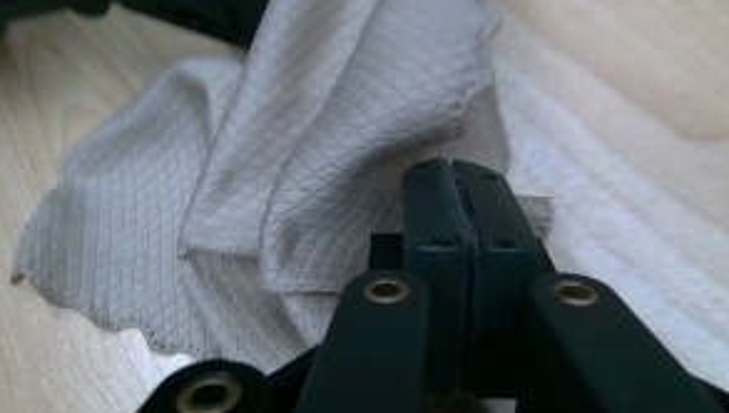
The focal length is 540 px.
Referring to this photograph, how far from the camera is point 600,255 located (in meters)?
0.117

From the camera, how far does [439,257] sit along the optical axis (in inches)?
2.95

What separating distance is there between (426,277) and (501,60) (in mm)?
84

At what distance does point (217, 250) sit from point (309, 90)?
0.038 metres

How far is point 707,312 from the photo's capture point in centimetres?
10.9

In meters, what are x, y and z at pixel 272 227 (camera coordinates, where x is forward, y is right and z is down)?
(0.098, -0.016, 0.004)

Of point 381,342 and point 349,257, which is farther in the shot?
point 349,257

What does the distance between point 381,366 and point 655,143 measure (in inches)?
3.96

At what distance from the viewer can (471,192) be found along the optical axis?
0.090m

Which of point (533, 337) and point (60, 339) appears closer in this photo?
point (533, 337)

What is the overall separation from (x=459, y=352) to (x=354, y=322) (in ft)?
0.072

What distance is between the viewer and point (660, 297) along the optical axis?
11.2cm

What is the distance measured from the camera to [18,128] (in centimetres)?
15.5

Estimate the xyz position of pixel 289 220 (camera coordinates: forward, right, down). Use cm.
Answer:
(9.7, -1.3, 0.2)

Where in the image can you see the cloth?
[352,78]

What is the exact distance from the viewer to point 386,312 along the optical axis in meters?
0.066

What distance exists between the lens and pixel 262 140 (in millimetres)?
108

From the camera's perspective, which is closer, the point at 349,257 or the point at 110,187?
the point at 349,257
